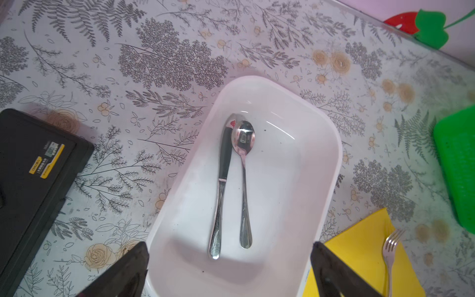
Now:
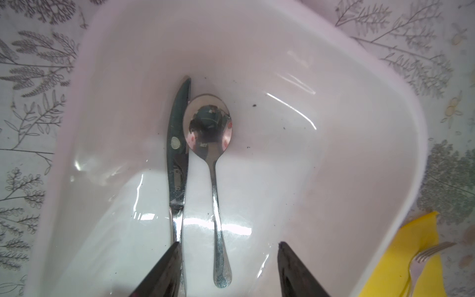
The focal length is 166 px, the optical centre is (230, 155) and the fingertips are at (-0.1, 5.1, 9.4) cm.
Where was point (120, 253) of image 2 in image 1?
[184, 208]
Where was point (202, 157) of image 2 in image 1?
[238, 153]
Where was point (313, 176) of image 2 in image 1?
[299, 172]
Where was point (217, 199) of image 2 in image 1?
[245, 180]
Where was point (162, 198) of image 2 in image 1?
[214, 175]
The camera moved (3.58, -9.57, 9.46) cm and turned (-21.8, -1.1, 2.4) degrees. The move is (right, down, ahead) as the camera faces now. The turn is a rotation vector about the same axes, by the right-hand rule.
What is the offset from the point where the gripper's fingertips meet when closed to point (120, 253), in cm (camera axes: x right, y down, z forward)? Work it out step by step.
Match in image 1: (184, 208)
Lens distortion: small
Corrected for the turn = (184, 208) rotated by (21.8, 1.1, -2.4) degrees = (190, 145)
Shift in y = 145 − 253 = -108 px
Pixels from centre = 145 − 155 = -10 px
Depth = (focal length × move down − pixels from centre × move ahead) / shift = (166 × (-9.57) − (-10) × 9.46) / (-108) = (-1588.62 − (-94.6)) / (-108) = -1494.02 / (-108) = 13.8 cm
Right of the camera ≈ -9.1 cm
Down from the camera ≈ 7.5 cm
Offset = (right, down, depth) − fingertips = (-9.1, 7.5, 13.8) − (-0.1, 5.1, 9.4) = (-9.0, 2.4, 4.4) cm
Would closing now pinch that exact spot? no
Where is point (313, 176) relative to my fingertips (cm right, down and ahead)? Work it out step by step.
Match in image 1: (299, 172)
Lens distortion: small
Corrected for the turn = (299, 172) rotated by (21.8, 1.1, -2.4) degrees = (305, 104)
Shift in y = 104 − 176 = -72 px
Pixels from centre = 104 − 155 = -51 px
Depth = (focal length × move down − pixels from centre × move ahead) / shift = (166 × (-9.57) − (-51) × 9.46) / (-72) = (-1588.62 − (-482.46)) / (-72) = -1106.16 / (-72) = 15.4 cm
Right of the camera ≈ 7.6 cm
Down from the camera ≈ 1.8 cm
Offset = (right, down, depth) − fingertips = (7.6, 1.8, 15.4) − (-0.1, 5.1, 9.4) = (7.7, -3.3, 6.0) cm
Would closing now pinch that exact spot? no
